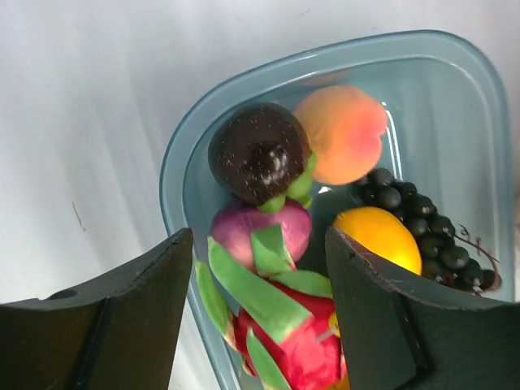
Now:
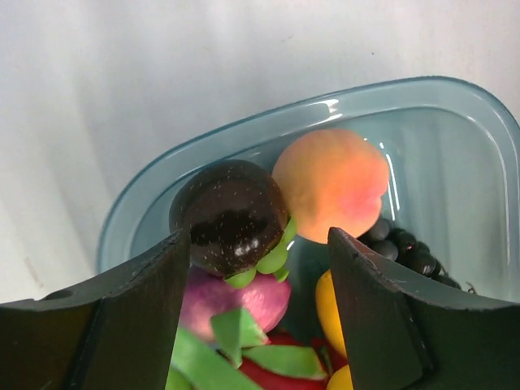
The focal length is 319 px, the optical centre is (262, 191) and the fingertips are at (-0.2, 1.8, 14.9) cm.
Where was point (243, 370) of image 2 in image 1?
[276, 286]
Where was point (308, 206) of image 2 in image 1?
[321, 143]
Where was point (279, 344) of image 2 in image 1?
[304, 269]
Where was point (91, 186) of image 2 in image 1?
[135, 137]
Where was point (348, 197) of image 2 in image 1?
[355, 133]
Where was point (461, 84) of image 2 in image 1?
[446, 36]
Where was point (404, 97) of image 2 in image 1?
[400, 48]
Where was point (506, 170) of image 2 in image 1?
[490, 114]
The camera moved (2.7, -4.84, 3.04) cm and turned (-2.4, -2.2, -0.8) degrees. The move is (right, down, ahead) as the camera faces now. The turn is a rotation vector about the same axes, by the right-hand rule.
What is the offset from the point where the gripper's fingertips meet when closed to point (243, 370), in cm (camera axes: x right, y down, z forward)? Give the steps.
In image 1: (276, 286)
Lens distortion: small
Corrected for the turn = (276, 286) rotated by (2.4, 2.2, 0.8) degrees = (287, 272)
Parallax in y = 272 - 370 = -98 px
Pixels from centre = 272 - 191 = 81 px
Depth = (focal length · move down - pixels from centre · move ahead) / parallax = (319 · (-4.84) - 81 · 3.04) / (-98) = (-1543.96 - 246.24) / (-98) = -1790.2 / (-98) = 18.3 cm
Right of the camera ≈ -1.1 cm
Down from the camera ≈ 10.5 cm
From the fingertips = (right, down, depth) - fingertips = (-1.1, 10.5, 18.3) - (-0.2, 1.8, 14.9) = (-0.9, 8.7, 3.4) cm
If I closed now, would that point be between the fingertips? no
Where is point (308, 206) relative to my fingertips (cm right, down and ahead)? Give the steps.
In image 1: (321, 143)
Lens distortion: small
Corrected for the turn = (321, 143) rotated by (2.4, 2.2, 0.8) degrees = (335, 130)
Parallax in y = 130 - 206 = -76 px
Pixels from centre = 130 - 191 = -61 px
Depth = (focal length · move down - pixels from centre · move ahead) / parallax = (319 · (-4.84) - (-61) · 3.04) / (-76) = (-1543.96 - (-185.44)) / (-76) = -1358.52 / (-76) = 17.9 cm
Right of the camera = (x - centre x) · depth / focal length = (308 - 262) · 17.9 / 319 = 2.6 cm
Down from the camera = (y - centre y) · depth / focal length = (206 - 191) · 17.9 / 319 = 0.8 cm
From the fingertips = (right, down, depth) - fingertips = (2.6, 0.8, 17.9) - (-0.2, 1.8, 14.9) = (2.8, -1.0, 3.0) cm
If I closed now, would that point be between the fingertips? no
